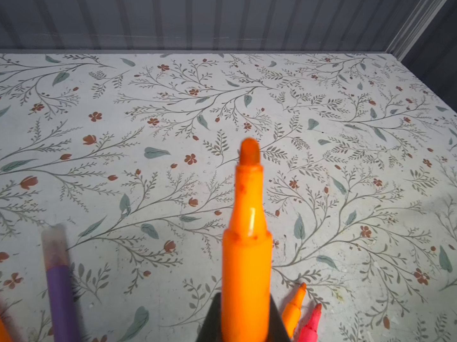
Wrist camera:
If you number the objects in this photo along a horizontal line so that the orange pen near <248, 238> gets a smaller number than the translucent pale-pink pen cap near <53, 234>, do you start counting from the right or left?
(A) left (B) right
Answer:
B
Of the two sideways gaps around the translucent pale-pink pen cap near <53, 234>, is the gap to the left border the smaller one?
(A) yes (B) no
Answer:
A
